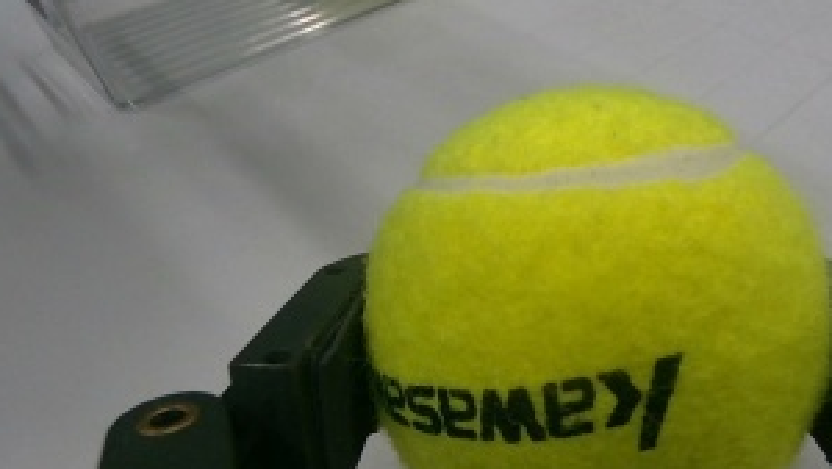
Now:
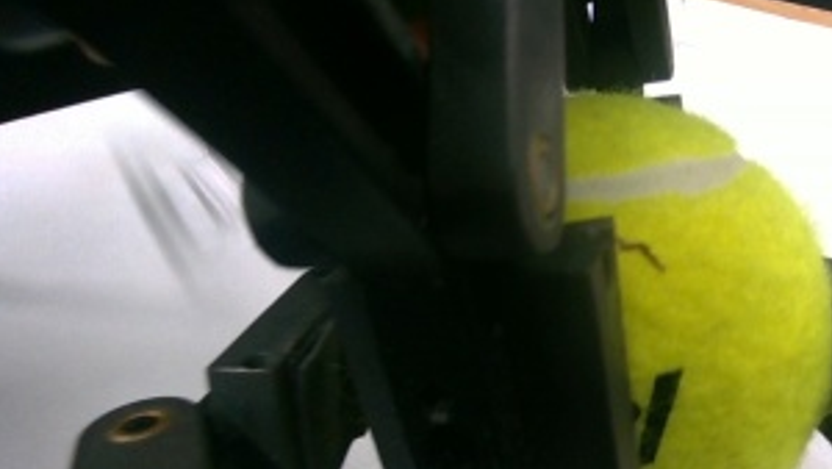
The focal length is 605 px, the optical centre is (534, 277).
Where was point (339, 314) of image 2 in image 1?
on the gripper
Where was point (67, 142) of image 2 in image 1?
out of view
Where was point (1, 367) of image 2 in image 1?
out of view
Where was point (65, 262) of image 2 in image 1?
out of view
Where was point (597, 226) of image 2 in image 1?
moved
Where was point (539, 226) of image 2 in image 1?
moved
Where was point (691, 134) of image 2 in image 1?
moved
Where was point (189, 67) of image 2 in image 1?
moved
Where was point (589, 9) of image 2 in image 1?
out of view
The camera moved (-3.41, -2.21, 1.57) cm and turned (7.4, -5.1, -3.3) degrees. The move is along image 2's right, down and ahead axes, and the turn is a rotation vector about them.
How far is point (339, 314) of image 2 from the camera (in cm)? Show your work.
In image 1: it moves with the camera, so can't triangulate
Depth ≈ 4.7 cm
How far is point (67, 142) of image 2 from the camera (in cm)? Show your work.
In image 1: out of view, so can't triangulate
Depth ≈ 30.8 cm
